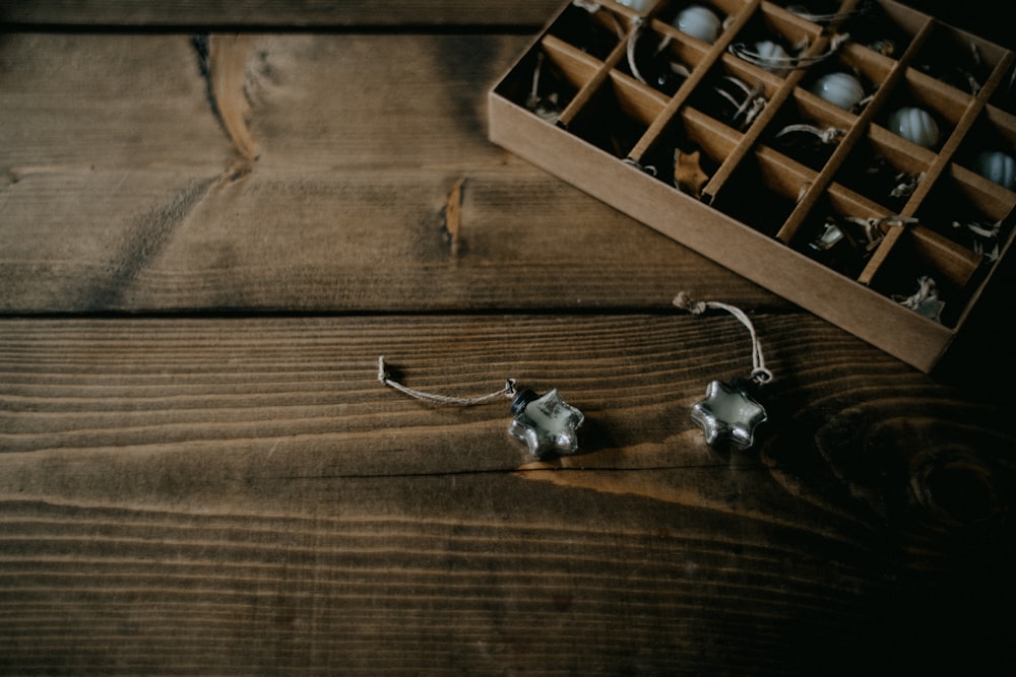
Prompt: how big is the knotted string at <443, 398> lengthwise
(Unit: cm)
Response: ~6.3 centimetres

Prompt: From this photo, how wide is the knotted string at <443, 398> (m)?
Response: ~0.004 metres

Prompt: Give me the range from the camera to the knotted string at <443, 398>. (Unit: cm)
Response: ~50.6 centimetres

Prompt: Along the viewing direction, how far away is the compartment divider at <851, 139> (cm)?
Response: ~52.3 centimetres

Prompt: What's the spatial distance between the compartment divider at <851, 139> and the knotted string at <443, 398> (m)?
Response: ~0.230 metres

